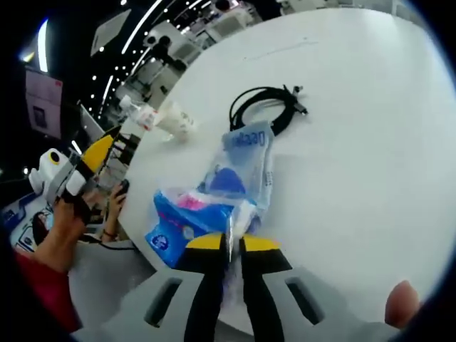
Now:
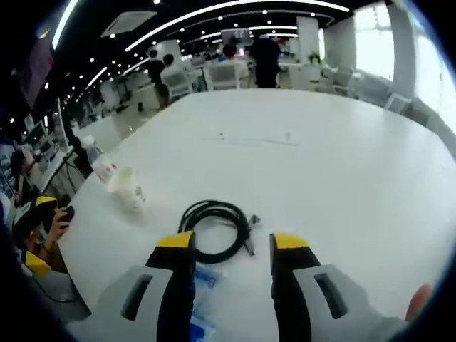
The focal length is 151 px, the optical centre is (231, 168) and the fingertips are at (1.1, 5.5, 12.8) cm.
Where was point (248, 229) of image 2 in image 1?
[294, 97]
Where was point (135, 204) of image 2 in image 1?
[184, 128]
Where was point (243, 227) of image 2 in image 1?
[288, 98]
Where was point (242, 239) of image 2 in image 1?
[291, 106]
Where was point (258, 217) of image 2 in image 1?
[299, 86]
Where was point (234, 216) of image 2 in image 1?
[276, 92]
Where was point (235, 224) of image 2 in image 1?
[280, 99]
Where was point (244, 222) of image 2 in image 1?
[288, 95]
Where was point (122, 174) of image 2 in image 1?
[165, 109]
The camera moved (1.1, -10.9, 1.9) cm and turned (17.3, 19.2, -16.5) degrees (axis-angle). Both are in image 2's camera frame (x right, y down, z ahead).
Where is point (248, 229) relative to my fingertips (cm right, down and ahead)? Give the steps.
Same point in image 1: (294, 97)
Lens distortion: too large to triangulate
Depth by eye ≈ 20.7 cm
Right of the camera ≈ 2.5 cm
Down from the camera ≈ 8.9 cm
Offset = (right, down, depth) − fingertips = (2.5, 8.9, 20.7) − (1.1, 5.5, 12.8) = (1.4, 3.4, 7.9) cm
Between the fingers? no
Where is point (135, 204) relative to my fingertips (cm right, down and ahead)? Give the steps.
Same point in image 1: (184, 128)
Lens distortion: too large to triangulate
Depth by eye ≈ 25.5 cm
Right of the camera ≈ -19.2 cm
Down from the camera ≈ 7.3 cm
Offset = (right, down, depth) − fingertips = (-19.2, 7.3, 25.5) − (1.1, 5.5, 12.8) = (-20.3, 1.8, 12.7) cm
Between the fingers? no
